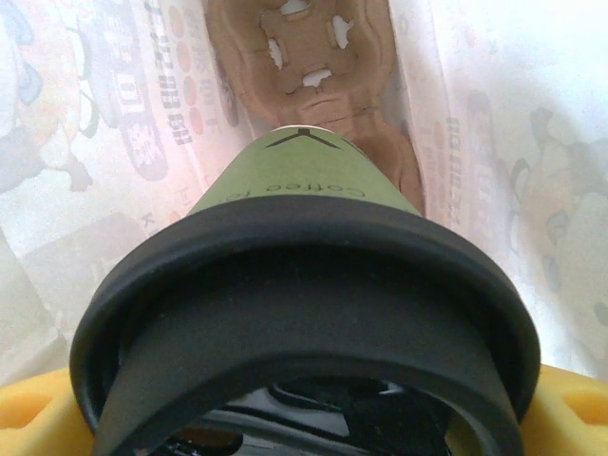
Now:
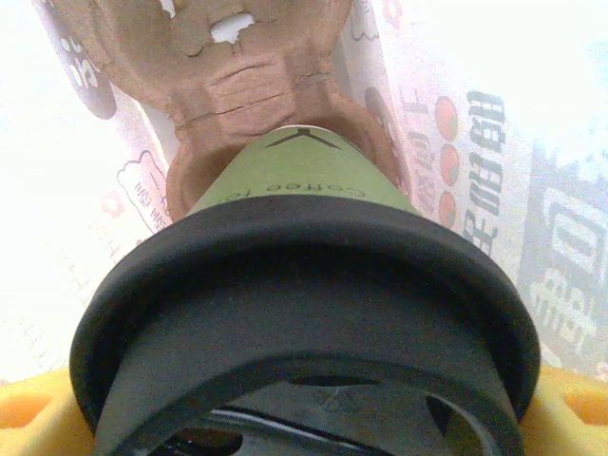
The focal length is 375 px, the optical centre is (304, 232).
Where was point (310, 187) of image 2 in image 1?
moved
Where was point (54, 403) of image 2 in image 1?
on the gripper
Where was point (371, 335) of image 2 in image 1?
on the gripper
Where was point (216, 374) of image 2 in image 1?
on the gripper
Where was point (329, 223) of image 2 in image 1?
moved
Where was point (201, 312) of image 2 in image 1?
on the gripper
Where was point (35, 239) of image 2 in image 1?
hidden
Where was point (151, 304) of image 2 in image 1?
on the gripper
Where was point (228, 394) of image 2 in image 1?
on the gripper
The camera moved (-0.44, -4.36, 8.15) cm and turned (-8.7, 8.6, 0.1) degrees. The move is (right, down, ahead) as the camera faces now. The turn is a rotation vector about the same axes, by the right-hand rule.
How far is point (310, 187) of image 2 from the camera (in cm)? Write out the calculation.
Same point in image 1: it moved, so can't triangulate
Estimated depth ≈ 7.1 cm
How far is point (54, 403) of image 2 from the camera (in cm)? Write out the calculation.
Same point in image 1: it moves with the camera, so can't triangulate
Estimated depth ≈ 6.7 cm
